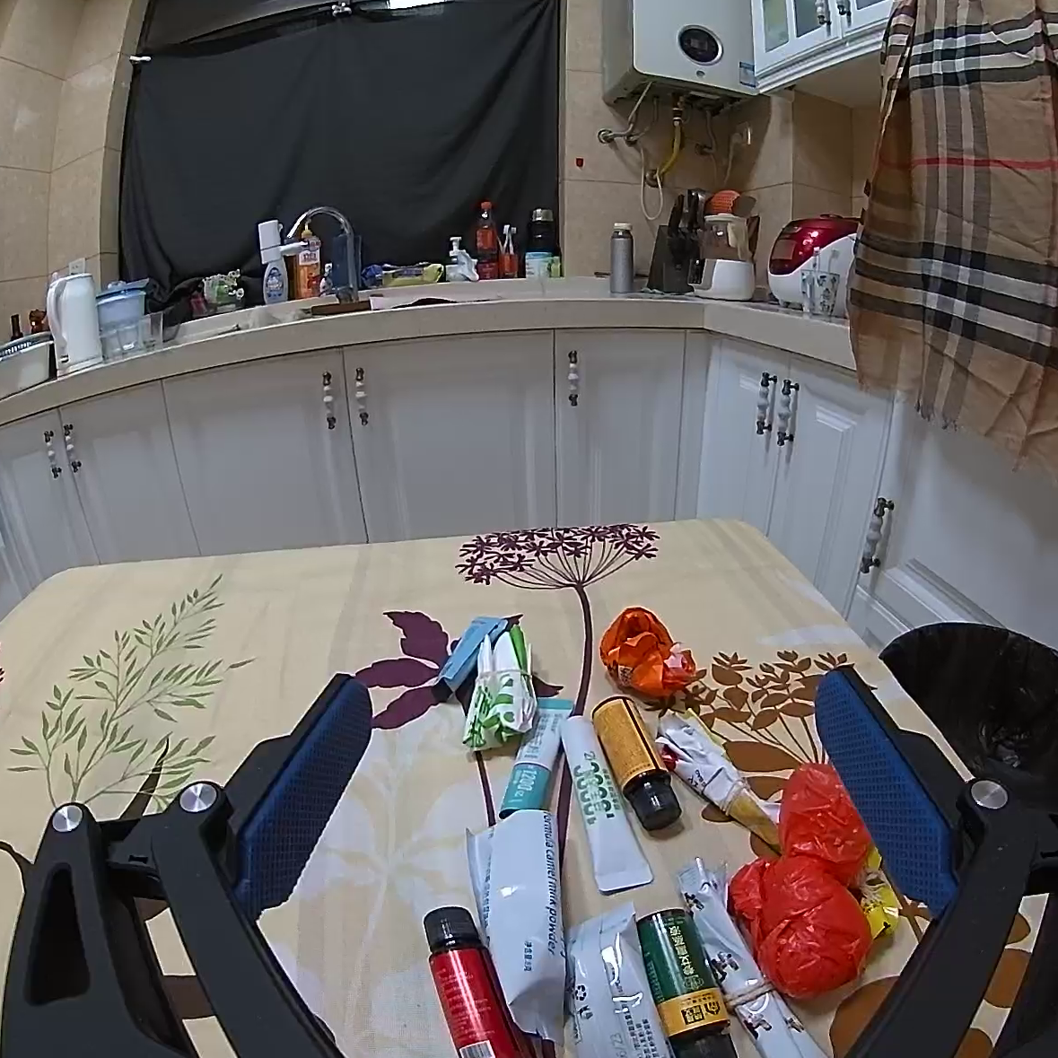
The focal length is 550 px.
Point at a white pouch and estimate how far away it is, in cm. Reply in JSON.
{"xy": [527, 942], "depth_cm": 14.7}
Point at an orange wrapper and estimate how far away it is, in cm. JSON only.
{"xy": [641, 654], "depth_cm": 30.0}
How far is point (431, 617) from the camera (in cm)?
37.7
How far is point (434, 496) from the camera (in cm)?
118.8
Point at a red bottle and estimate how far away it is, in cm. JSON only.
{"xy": [457, 946], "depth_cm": 15.1}
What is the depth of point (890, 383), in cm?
62.4
